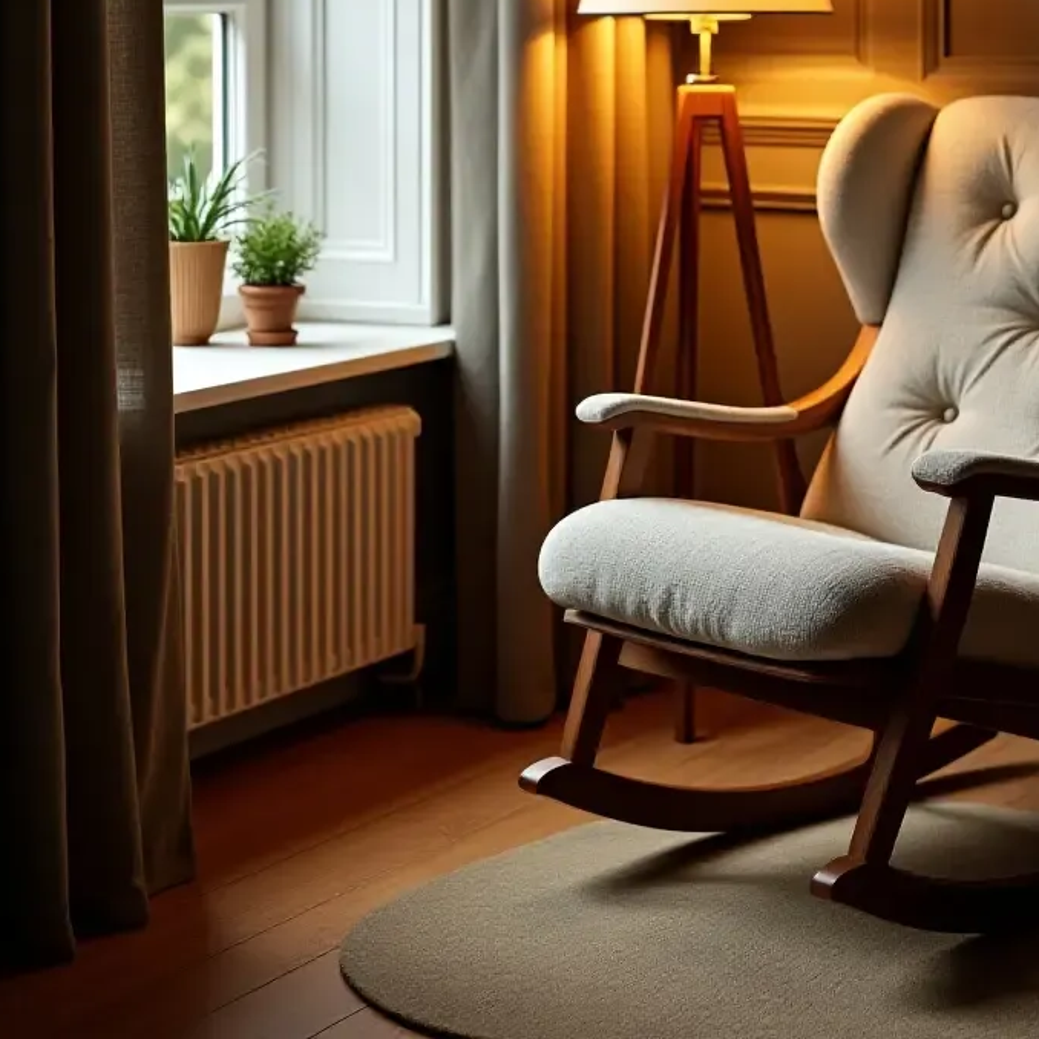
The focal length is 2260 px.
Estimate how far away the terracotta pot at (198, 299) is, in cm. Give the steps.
Opposite edges: (198, 240), (198, 346)
Physical span: about 16.3 cm
Span in pixels = 346 - 240 = 106 px
Depth = focal length * physical span / span in pixels = 2260 * 16.3 / 106 = 347.5 cm
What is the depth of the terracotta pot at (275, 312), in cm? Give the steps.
Opposite edges: (238, 289), (304, 289)
Physical span: about 10.3 cm
Span in pixels = 304 - 238 = 66 px
Depth = focal length * physical span / span in pixels = 2260 * 10.3 / 66 = 352.7 cm
